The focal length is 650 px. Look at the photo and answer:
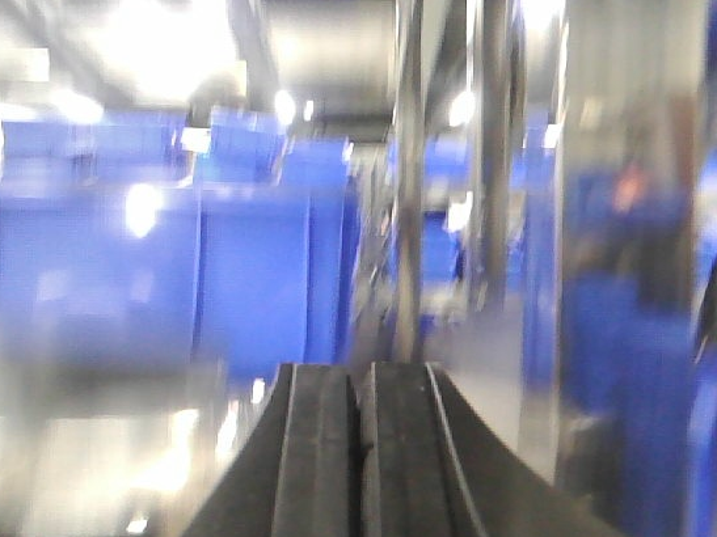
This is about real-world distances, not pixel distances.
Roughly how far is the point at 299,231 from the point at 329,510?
0.512 meters

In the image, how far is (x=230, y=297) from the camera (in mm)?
579

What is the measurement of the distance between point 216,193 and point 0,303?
215 millimetres

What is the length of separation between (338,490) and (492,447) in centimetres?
2.2

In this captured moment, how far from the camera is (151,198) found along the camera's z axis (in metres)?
0.584

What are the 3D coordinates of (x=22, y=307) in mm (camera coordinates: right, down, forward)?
(-297, 34, 584)

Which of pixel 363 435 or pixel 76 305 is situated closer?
pixel 363 435

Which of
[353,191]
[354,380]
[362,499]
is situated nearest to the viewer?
[362,499]

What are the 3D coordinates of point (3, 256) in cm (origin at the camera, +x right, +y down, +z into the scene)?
(-31.7, -1.1, 58.6)

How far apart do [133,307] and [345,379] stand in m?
0.519

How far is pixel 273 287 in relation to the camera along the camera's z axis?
57.9 cm

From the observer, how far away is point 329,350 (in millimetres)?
574

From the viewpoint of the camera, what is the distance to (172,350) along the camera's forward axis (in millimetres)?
551

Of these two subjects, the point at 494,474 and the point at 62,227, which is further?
the point at 62,227

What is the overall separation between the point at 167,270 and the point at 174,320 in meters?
0.045

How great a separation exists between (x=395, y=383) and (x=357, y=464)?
1.9 centimetres

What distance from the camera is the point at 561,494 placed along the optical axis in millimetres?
78

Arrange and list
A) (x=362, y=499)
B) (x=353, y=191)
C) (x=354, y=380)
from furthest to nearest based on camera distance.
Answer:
(x=353, y=191)
(x=354, y=380)
(x=362, y=499)

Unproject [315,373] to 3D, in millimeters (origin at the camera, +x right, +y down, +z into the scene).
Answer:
(-7, 17, 103)

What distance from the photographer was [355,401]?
97 millimetres

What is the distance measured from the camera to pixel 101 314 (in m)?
0.582

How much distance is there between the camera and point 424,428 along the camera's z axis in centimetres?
9.0

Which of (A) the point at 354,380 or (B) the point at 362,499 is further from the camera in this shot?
(A) the point at 354,380
